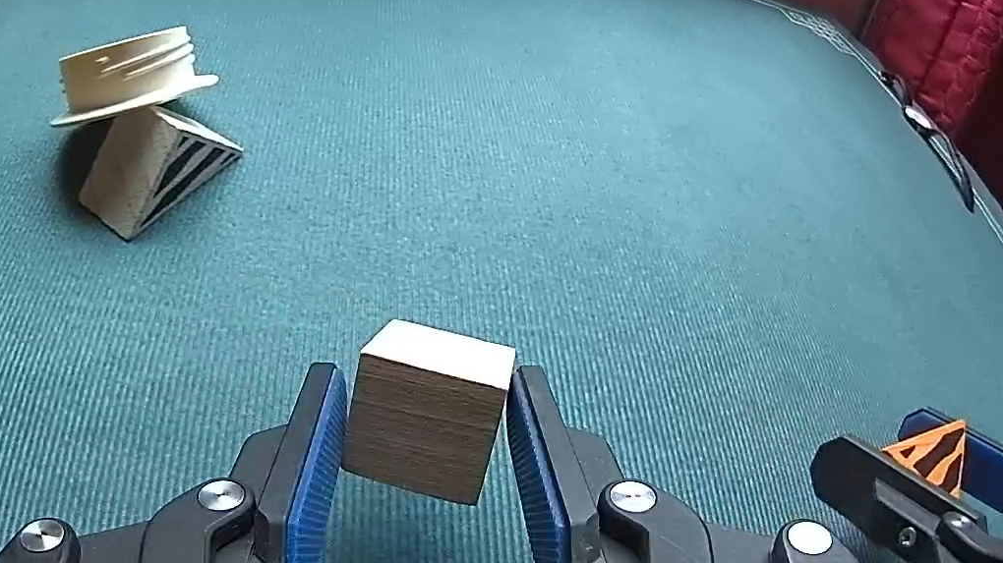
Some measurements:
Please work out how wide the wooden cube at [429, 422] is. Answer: 3.0 centimeters
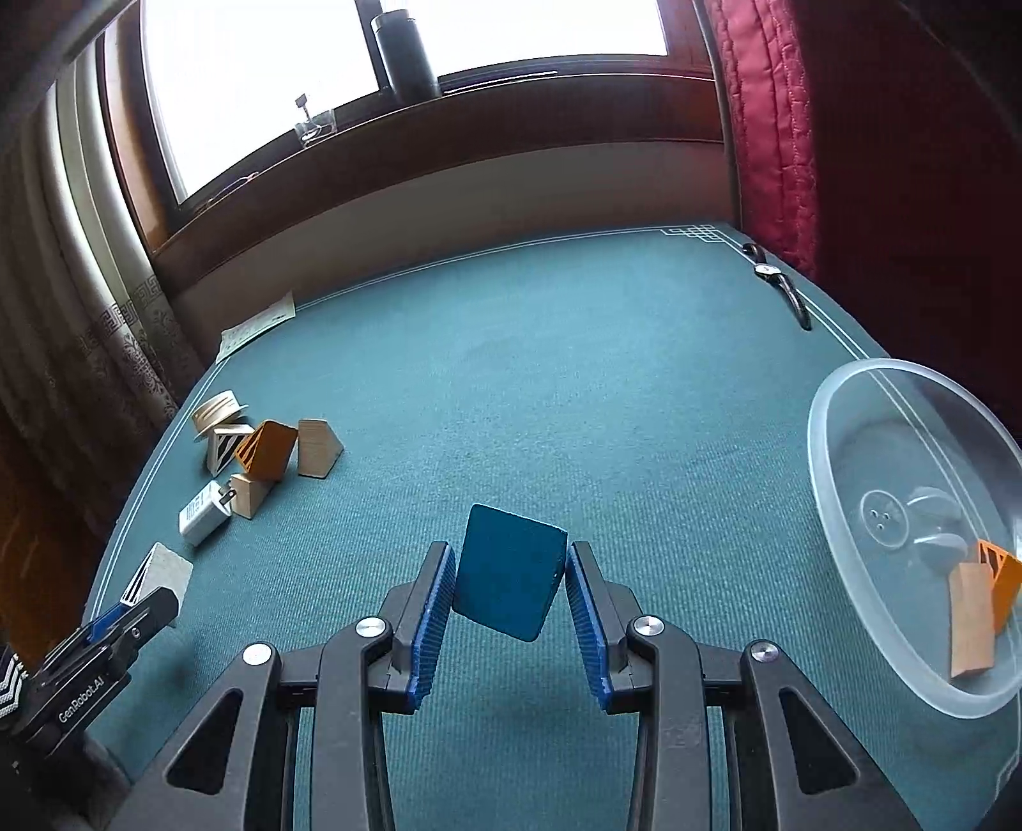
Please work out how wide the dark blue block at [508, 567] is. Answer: 3.0 centimeters
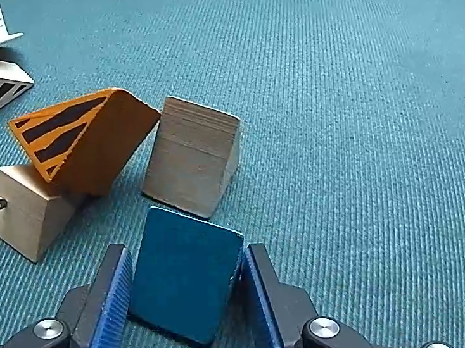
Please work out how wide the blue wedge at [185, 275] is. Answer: 3.1 centimeters
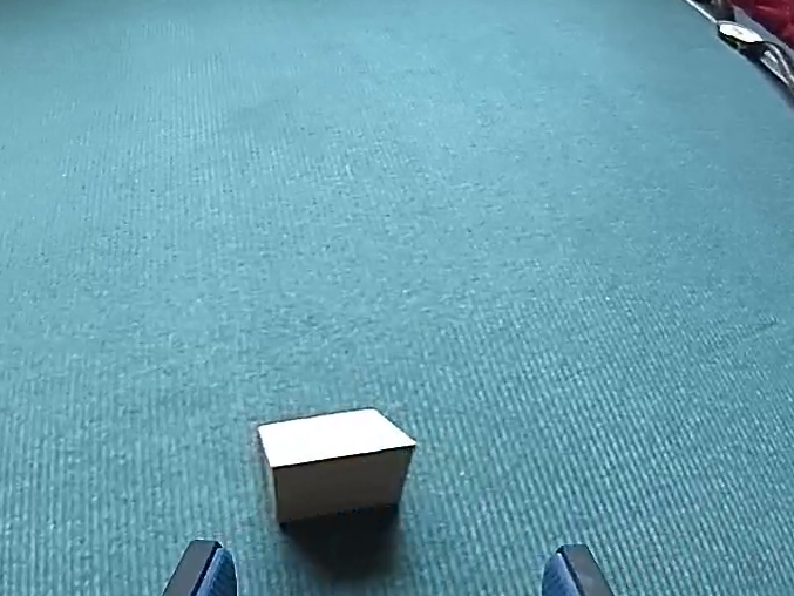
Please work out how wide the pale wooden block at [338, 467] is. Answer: 3.1 centimeters
